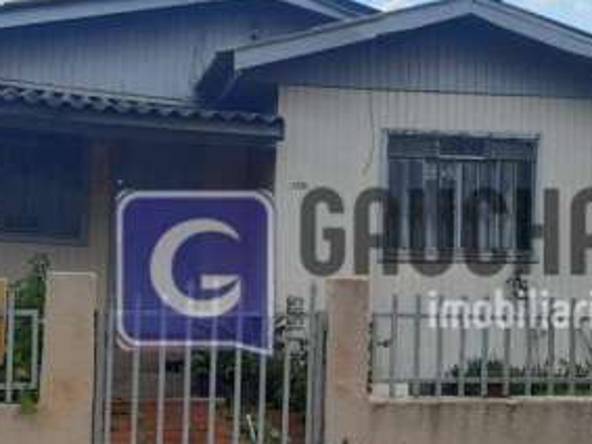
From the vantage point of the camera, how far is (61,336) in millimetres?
4966

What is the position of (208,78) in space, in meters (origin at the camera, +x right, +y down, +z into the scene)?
(-0.86, -1.42, 9.94)

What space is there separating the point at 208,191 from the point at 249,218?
614 millimetres

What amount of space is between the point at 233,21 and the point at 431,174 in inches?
131

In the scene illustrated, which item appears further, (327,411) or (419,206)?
(419,206)

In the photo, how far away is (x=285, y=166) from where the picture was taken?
9107mm

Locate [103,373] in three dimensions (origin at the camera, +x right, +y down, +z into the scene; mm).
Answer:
(-984, 780, 5111)

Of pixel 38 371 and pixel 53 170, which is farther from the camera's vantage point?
pixel 53 170

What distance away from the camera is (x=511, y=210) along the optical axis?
946 cm

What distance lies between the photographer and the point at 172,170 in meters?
10.3

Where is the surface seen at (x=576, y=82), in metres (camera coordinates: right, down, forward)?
(2.74, -1.36, 9.58)

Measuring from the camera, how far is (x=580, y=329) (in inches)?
223

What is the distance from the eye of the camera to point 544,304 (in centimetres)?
942

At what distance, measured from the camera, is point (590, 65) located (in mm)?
9502

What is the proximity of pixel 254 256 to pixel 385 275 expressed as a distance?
4.42 ft

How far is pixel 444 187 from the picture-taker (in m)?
9.40

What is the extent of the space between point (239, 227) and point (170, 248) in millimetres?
743

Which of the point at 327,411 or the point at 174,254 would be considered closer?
the point at 327,411

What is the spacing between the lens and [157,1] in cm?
1082

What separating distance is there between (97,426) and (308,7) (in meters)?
7.32

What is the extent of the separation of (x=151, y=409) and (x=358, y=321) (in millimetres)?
3748
